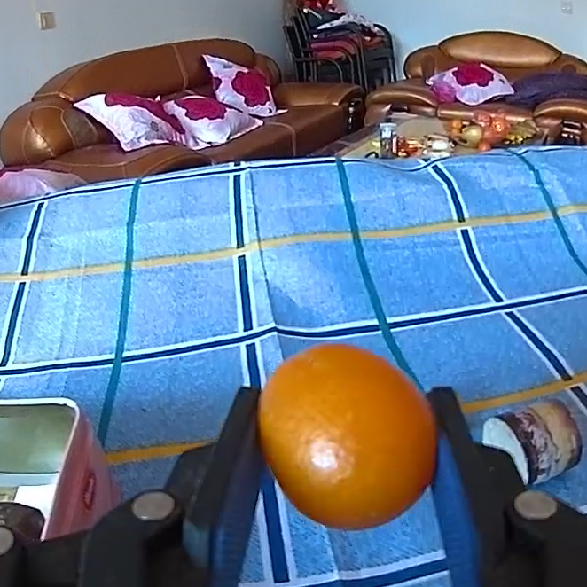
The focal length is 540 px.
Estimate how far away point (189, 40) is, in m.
3.19
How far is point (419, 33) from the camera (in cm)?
395.8
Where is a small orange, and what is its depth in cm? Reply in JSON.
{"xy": [348, 434], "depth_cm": 9.4}
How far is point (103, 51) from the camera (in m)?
2.58
